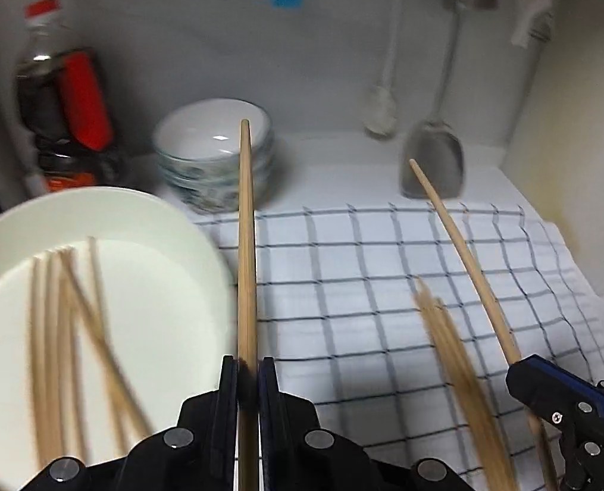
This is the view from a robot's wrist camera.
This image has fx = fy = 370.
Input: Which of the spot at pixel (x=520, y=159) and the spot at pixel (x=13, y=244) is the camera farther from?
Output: the spot at pixel (x=520, y=159)
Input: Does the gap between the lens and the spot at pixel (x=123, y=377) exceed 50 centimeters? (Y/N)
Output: N
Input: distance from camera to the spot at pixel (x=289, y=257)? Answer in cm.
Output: approximately 35.0 centimeters
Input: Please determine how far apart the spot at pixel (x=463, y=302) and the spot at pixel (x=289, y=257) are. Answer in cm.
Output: approximately 18.2 centimeters
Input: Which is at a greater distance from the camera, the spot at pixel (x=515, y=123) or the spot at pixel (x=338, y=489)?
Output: the spot at pixel (x=515, y=123)
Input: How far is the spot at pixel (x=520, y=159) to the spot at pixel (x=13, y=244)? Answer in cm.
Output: approximately 68.3 centimeters
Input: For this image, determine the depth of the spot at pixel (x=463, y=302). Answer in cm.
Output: approximately 34.2 centimeters
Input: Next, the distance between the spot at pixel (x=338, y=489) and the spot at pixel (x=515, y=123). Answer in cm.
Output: approximately 60.6 centimeters
